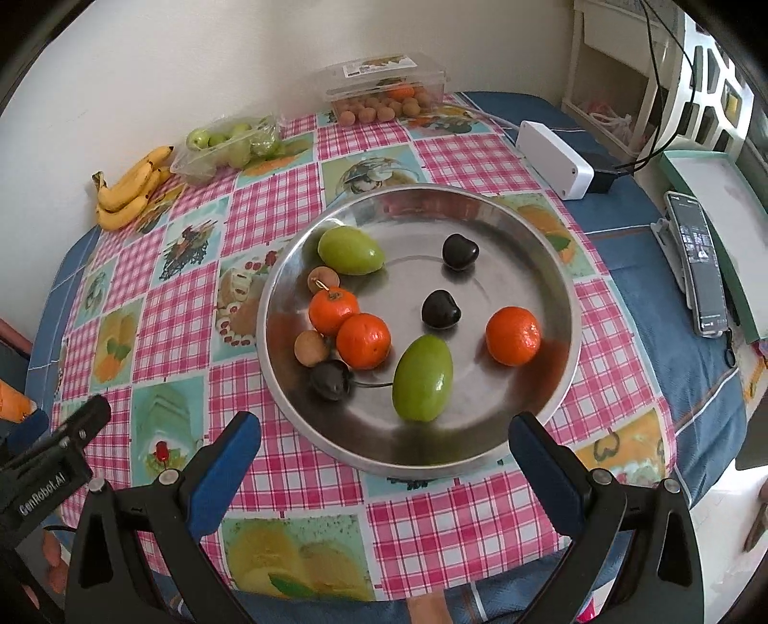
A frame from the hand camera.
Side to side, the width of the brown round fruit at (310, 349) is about 24 mm.
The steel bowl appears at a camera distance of 228 mm.
